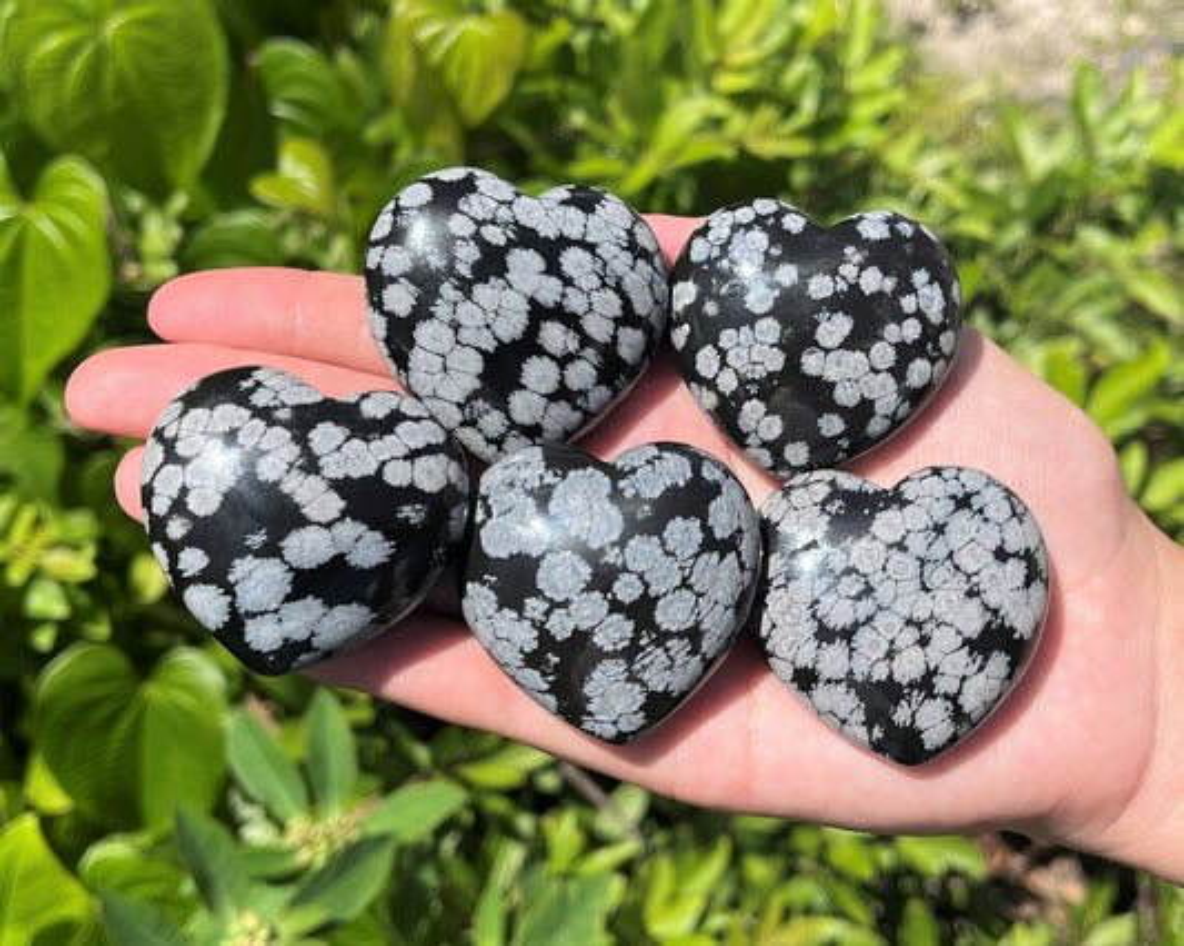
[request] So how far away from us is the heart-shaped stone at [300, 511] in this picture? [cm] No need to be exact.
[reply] Looks like 30 centimeters.
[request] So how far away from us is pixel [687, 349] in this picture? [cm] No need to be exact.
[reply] Looks like 33 centimeters.
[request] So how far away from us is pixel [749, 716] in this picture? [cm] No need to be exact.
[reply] Looks like 33 centimeters.
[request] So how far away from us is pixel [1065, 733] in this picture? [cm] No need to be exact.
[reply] Looks like 32 centimeters.
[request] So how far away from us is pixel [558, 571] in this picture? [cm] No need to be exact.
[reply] Looks like 30 centimeters.
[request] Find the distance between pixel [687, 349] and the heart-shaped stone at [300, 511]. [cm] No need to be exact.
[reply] About 8 centimeters, straight-line.
